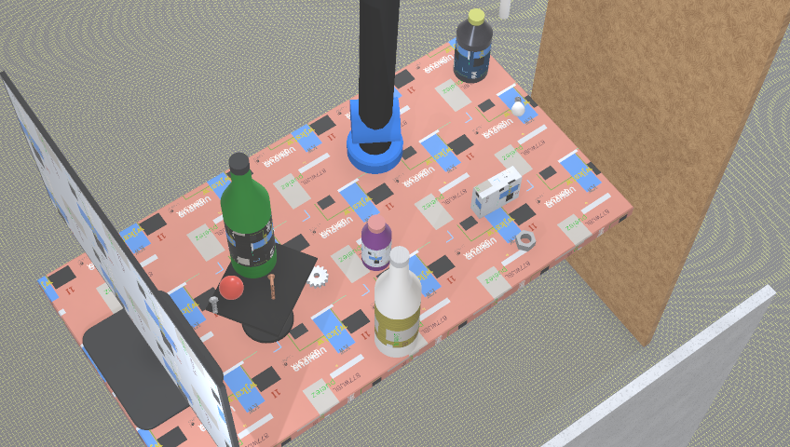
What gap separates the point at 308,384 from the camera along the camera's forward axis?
2266 mm

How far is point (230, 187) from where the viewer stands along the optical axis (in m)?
2.022

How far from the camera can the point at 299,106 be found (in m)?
3.627

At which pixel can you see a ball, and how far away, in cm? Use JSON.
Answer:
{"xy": [231, 287], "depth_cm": 215.5}

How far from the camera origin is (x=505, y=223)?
2.429 meters

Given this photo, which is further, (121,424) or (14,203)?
(14,203)

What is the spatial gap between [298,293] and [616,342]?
131.8 centimetres

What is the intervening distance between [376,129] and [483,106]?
0.275m

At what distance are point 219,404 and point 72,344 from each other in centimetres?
154.2

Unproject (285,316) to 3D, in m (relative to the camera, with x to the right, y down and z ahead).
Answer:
(-0.178, 0.151, 2.172)

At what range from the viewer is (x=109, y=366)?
89.18 inches

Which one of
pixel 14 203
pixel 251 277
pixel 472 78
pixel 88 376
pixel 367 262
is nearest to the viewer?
pixel 251 277

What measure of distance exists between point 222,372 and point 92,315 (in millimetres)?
258

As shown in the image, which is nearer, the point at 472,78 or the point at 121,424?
the point at 472,78

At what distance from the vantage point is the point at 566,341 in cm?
329.2

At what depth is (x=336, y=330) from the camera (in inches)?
91.23

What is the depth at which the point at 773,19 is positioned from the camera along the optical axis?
2199 millimetres

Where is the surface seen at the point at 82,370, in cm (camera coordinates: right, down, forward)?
(-75.6, 35.5, 323.2)
